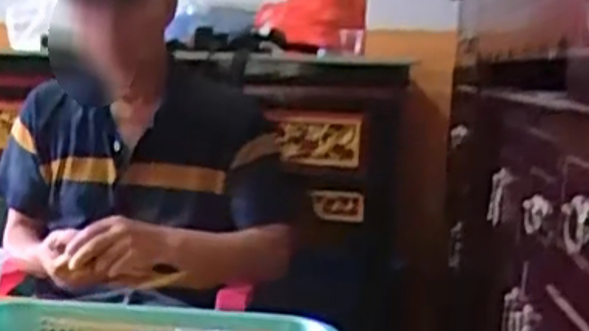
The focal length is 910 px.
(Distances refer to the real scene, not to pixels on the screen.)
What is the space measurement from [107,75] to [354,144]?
0.588 meters

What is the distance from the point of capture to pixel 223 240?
4.781 feet

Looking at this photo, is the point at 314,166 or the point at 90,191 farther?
the point at 314,166

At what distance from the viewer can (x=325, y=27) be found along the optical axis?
7.806 feet

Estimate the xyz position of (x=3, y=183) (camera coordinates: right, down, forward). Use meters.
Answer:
(-0.520, 0.029, 1.585)

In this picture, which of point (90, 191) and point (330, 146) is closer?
point (90, 191)

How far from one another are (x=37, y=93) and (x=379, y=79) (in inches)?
32.55

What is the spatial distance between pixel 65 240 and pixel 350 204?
85.5 cm

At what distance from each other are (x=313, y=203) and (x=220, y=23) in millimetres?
614

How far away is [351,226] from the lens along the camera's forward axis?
6.931 ft

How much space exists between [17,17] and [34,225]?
62.0 centimetres

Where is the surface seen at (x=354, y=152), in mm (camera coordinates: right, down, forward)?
(127, -27, 2038)

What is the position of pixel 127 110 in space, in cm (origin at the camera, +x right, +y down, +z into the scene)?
(-28.7, -9.5, 155.6)

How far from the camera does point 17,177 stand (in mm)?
1573

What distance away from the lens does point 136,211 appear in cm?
170.7

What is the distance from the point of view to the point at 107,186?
161.1cm

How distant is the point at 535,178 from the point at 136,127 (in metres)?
0.657

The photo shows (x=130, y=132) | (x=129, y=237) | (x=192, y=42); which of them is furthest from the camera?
(x=192, y=42)

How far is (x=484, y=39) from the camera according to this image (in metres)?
1.896

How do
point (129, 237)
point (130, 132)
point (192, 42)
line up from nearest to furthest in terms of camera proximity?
1. point (129, 237)
2. point (130, 132)
3. point (192, 42)

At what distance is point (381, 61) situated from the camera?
210.0 centimetres

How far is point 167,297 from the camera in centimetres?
159.3

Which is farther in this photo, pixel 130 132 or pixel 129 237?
pixel 130 132
